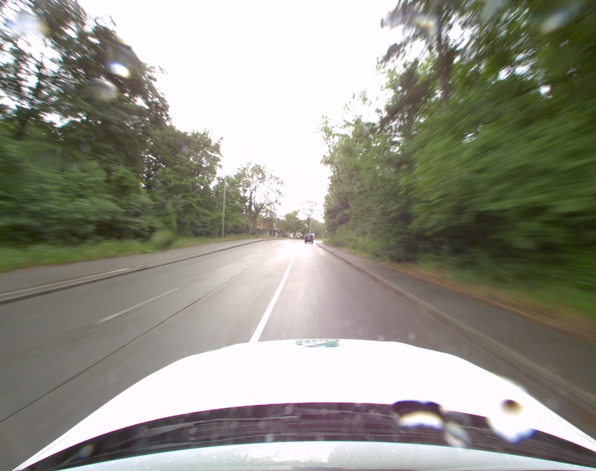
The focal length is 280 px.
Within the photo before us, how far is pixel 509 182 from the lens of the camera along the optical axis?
549 cm

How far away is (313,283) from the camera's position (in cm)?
861

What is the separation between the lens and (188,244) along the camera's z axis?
78.9 ft

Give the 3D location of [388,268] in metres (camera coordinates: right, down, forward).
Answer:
(3.80, 1.37, 11.36)

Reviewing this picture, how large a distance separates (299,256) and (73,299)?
44.1 feet

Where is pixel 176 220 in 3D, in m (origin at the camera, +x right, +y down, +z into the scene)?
(-11.41, -1.39, 26.79)

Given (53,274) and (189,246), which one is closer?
(53,274)

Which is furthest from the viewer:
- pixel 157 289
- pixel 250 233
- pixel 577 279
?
pixel 250 233

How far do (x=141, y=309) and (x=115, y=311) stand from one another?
446mm

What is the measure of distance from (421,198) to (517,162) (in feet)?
8.28

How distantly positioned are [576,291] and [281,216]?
70.8 meters

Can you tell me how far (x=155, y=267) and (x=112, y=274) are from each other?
2486mm

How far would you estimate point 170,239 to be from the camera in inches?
993

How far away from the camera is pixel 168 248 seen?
2043 centimetres

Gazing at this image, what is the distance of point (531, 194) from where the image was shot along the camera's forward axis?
15.1ft

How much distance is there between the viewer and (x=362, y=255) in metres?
17.8

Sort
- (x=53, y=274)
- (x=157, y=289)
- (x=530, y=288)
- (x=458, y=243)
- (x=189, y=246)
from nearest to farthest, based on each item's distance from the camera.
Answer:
(x=530, y=288)
(x=157, y=289)
(x=458, y=243)
(x=53, y=274)
(x=189, y=246)

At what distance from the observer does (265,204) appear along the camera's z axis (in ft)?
214

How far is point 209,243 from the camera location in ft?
95.9

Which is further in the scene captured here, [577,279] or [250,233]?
[250,233]

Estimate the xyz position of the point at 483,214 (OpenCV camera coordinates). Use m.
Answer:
(5.72, -0.64, 8.17)

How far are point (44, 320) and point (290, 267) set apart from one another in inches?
339
